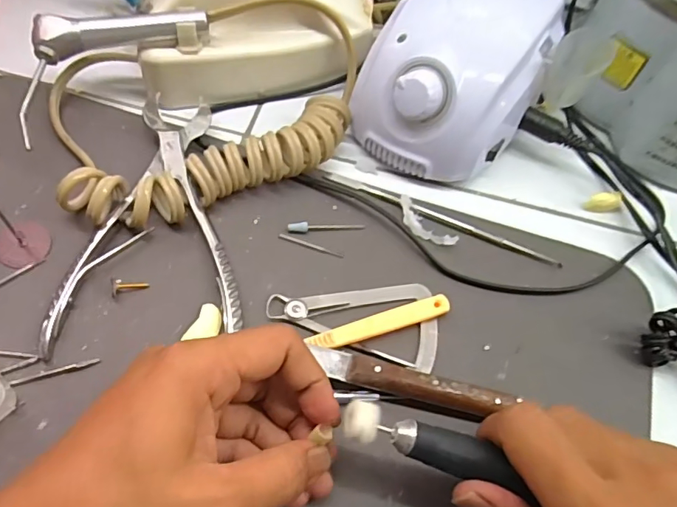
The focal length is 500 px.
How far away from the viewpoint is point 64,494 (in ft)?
0.525

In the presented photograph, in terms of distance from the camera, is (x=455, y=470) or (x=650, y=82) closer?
(x=455, y=470)

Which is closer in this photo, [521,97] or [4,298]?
[4,298]

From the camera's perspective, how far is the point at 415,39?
1.082 ft

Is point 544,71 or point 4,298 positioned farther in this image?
point 544,71

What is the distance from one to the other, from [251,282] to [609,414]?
0.214 m

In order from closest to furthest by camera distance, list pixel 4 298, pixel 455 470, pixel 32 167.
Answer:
pixel 455 470 < pixel 4 298 < pixel 32 167

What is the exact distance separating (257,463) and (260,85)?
0.276m

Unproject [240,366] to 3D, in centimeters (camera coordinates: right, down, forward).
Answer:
(-4.1, 4.8, 20.4)

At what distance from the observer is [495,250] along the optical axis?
333 mm

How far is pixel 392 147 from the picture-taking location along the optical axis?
1.138 ft

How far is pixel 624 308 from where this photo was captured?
322mm

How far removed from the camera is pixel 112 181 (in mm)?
292

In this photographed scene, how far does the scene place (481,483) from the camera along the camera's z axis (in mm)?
214

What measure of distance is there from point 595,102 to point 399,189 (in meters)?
0.166

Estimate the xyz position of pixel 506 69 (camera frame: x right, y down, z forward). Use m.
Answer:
(0.098, -0.108, 0.325)

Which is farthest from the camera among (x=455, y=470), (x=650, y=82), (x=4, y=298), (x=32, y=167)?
(x=650, y=82)

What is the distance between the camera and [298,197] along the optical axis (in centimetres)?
33.8

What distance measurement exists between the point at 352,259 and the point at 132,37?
20.2 cm

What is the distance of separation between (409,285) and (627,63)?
0.211m

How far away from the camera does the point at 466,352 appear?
295 mm

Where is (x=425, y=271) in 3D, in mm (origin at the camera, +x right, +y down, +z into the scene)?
(53, 12, 319)

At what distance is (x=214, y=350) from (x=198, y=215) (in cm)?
12.8
